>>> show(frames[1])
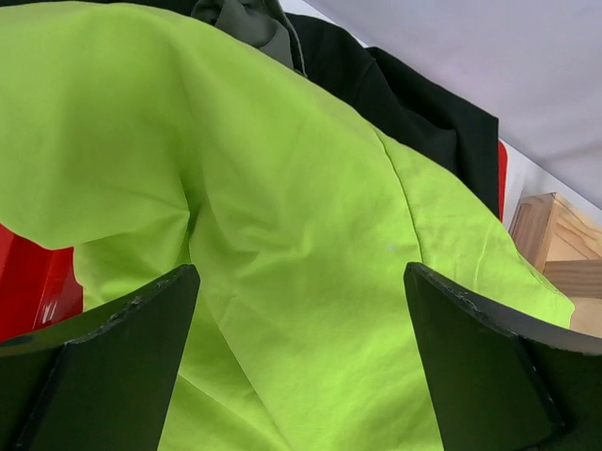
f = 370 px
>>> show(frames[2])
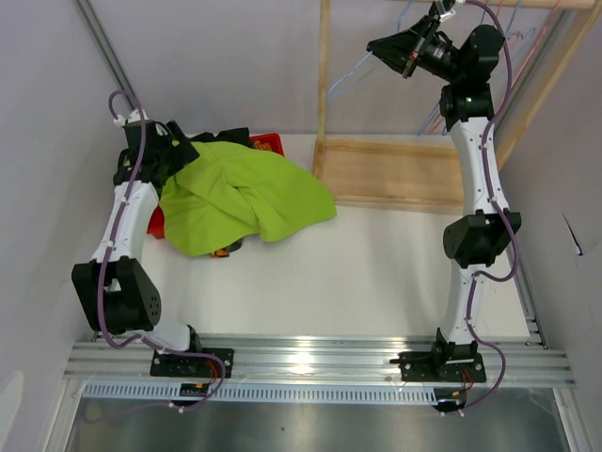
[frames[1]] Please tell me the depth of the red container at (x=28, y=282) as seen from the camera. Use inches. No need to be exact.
11 in

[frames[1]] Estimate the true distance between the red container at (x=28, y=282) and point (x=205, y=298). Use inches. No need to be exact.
6 in

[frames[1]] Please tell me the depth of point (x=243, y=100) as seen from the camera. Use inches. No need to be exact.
7 in

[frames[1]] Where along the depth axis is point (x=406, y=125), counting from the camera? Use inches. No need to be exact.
10 in

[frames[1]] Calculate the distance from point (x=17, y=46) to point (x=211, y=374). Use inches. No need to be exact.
7 in

